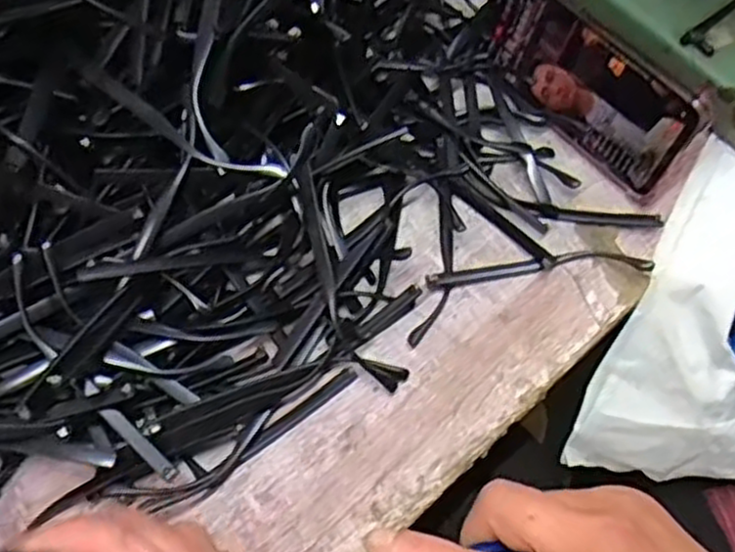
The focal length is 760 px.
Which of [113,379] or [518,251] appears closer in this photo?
[113,379]

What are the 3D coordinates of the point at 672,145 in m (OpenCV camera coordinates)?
(0.184, -0.079, 0.442)

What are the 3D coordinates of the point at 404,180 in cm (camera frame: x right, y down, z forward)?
(2.4, -6.1, 48.4)

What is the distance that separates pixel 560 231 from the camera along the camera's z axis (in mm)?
475

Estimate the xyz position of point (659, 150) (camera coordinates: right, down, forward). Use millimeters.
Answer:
(179, -77, 451)

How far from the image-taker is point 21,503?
0.411 meters

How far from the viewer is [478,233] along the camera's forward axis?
47.6cm

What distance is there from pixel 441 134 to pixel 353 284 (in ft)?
0.380

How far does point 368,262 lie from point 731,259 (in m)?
0.229

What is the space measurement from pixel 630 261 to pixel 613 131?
8.5 cm

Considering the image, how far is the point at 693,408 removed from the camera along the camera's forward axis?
1.541 ft

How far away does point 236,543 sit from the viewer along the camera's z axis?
1.311 ft

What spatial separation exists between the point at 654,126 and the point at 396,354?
20.8 centimetres

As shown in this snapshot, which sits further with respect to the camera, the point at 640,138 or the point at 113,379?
the point at 640,138

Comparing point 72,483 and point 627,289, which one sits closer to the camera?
point 72,483

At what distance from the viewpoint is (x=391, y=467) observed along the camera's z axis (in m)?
0.412

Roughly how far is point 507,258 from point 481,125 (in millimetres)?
100

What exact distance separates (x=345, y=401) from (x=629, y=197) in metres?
0.225

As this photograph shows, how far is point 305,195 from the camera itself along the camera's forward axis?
43.7 centimetres

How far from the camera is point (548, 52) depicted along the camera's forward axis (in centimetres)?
47.9

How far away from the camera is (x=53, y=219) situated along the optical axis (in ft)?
1.437
